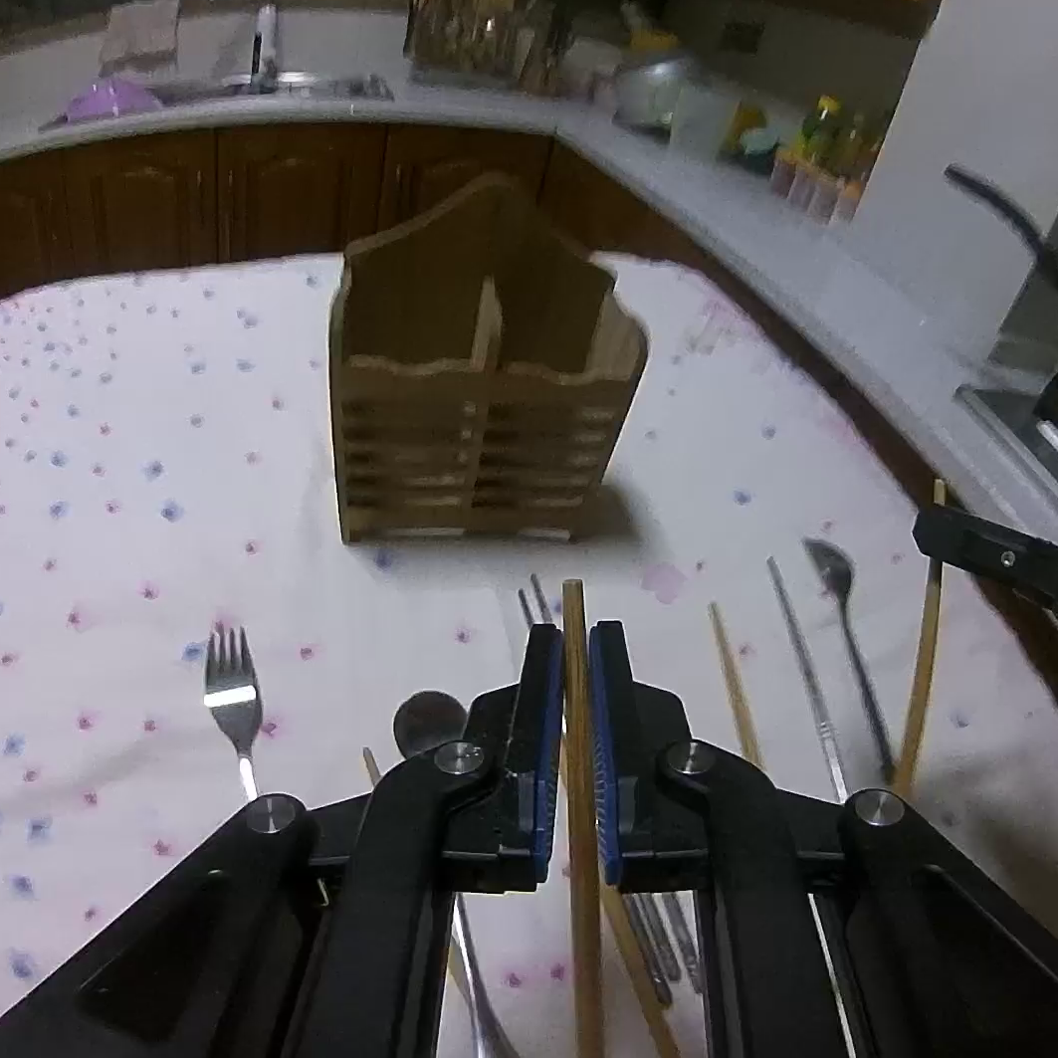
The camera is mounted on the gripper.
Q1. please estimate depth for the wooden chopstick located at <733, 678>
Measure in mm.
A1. 316

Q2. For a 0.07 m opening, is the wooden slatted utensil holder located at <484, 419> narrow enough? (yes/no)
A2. No.

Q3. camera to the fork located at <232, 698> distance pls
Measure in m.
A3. 0.238

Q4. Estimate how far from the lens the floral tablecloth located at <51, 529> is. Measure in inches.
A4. 10.4

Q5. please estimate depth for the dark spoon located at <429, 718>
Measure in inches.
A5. 9.9

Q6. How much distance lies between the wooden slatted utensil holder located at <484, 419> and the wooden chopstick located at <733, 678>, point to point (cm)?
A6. 19.0

